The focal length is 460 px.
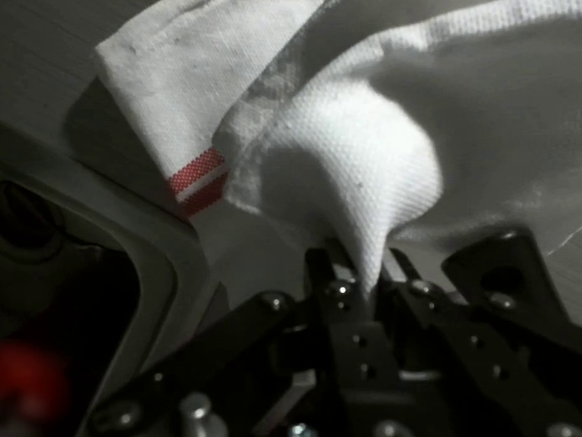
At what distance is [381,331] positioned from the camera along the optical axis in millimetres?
104

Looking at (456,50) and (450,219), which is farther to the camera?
(450,219)

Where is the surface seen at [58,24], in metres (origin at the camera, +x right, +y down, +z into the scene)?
(-0.115, -0.096, 0.221)

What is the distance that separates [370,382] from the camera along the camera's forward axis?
87 millimetres

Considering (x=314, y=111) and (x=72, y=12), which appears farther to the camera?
(x=72, y=12)

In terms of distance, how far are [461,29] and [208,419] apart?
11.7cm

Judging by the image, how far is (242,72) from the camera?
197 millimetres

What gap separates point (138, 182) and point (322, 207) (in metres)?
0.14

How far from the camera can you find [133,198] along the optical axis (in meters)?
0.26

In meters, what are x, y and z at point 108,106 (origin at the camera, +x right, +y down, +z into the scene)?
(-0.096, -0.059, 0.237)

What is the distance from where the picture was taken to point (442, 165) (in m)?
0.15

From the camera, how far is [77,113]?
241 mm

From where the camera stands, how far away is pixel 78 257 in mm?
515

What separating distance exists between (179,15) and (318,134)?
10.4 cm

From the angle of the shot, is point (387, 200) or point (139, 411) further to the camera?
point (387, 200)

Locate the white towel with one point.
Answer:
(359, 146)

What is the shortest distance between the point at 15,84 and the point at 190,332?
17.5 centimetres

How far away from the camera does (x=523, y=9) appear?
0.13 meters
